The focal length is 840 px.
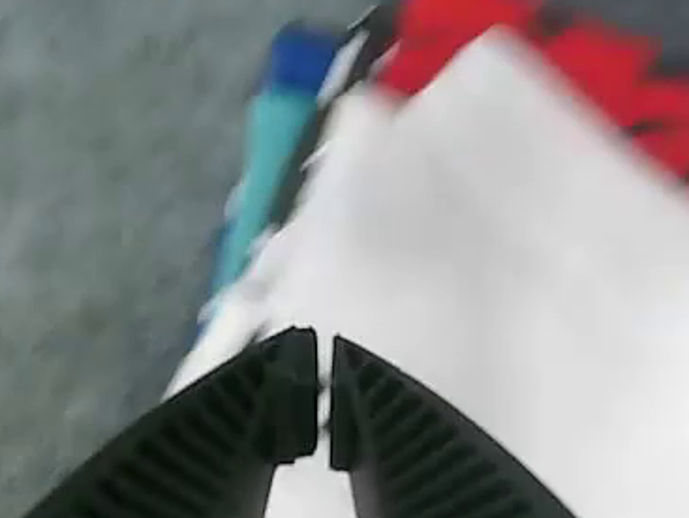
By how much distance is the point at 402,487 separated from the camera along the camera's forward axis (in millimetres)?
99

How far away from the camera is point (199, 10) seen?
0.680 feet

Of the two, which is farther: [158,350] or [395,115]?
[158,350]

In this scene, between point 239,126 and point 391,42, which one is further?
point 239,126

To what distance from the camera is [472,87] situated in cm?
15.9

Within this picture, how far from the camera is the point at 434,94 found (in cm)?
16.1

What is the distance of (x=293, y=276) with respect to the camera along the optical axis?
17.8cm

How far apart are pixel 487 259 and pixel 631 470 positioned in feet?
0.181

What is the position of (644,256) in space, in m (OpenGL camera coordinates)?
(0.059, 0.001, -0.165)

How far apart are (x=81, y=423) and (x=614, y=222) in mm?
148

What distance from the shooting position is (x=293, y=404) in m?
0.118

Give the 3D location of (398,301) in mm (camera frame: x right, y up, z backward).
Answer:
(11, -9, -176)

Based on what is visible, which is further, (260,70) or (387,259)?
(260,70)

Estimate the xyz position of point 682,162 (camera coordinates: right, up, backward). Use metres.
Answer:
(0.063, 0.018, -0.155)

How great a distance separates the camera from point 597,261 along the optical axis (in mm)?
168

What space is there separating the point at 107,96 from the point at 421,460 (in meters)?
0.142

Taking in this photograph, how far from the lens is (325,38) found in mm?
208

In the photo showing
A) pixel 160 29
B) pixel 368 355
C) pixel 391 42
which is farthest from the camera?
pixel 160 29

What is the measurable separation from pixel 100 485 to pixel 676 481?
0.426ft

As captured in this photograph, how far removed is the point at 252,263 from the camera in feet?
0.629

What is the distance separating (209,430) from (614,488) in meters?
0.108

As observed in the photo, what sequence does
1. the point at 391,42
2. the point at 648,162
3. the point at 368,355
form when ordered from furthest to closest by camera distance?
the point at 391,42 > the point at 648,162 > the point at 368,355
